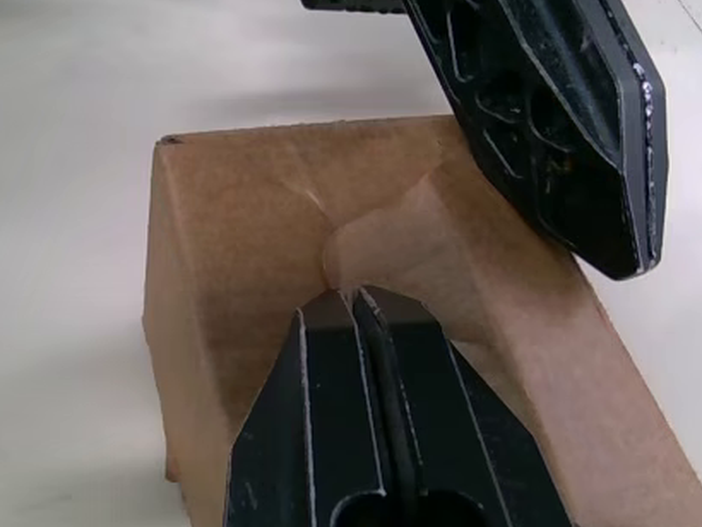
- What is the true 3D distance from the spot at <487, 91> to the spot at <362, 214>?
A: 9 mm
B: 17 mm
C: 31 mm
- C
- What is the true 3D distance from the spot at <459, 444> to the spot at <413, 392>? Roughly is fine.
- 7 mm.
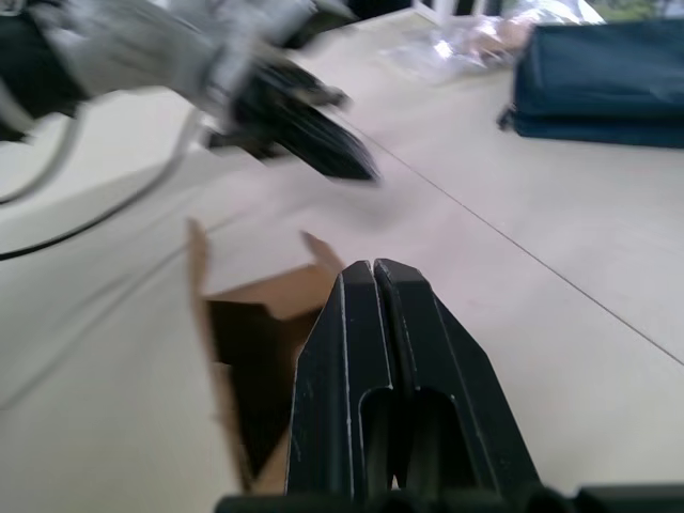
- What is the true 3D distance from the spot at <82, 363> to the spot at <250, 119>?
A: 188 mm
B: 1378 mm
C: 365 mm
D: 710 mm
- A
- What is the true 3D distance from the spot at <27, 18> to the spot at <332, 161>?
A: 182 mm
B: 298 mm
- A
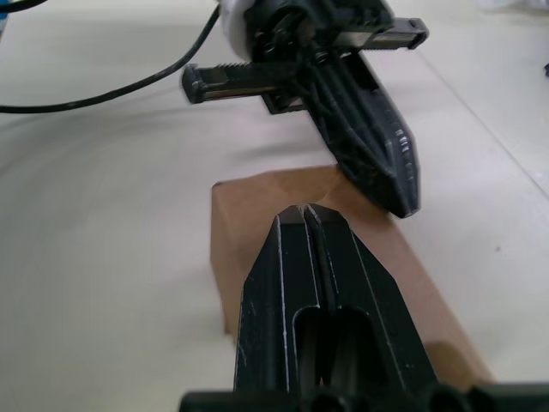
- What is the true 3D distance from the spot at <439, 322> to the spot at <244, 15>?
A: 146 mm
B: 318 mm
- A
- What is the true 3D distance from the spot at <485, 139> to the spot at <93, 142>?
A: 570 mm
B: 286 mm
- B
